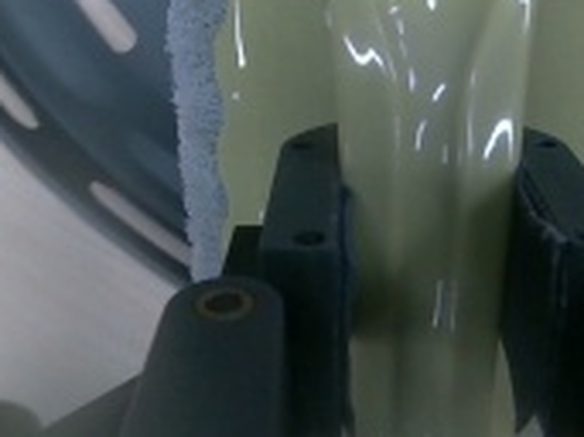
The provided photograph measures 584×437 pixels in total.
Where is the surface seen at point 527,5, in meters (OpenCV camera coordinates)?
(0.028, -0.025, 0.084)

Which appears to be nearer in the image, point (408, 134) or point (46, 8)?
point (408, 134)

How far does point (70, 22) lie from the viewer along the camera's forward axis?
8.31 inches

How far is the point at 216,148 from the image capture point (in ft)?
0.395

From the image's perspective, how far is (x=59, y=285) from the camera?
0.232 m

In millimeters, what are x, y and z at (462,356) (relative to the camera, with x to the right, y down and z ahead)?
(22, 17, 94)

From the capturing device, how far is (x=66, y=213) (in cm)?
22.5

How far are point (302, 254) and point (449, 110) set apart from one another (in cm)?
2.6

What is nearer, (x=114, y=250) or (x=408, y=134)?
(x=408, y=134)

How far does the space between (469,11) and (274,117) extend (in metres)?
0.036

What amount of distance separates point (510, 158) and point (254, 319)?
3.9 centimetres

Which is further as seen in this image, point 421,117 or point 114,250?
point 114,250

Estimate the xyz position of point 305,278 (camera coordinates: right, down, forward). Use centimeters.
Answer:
(0.2, 0.6, 7.7)

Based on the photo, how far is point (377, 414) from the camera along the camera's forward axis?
9.8cm

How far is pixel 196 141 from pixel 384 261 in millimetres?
47

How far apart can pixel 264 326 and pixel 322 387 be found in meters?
0.016

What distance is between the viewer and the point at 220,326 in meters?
0.070

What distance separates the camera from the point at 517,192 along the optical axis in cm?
8.7

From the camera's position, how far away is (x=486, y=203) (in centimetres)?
8.9

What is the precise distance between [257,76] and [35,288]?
0.150 metres

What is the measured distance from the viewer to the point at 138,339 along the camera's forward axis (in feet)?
0.775
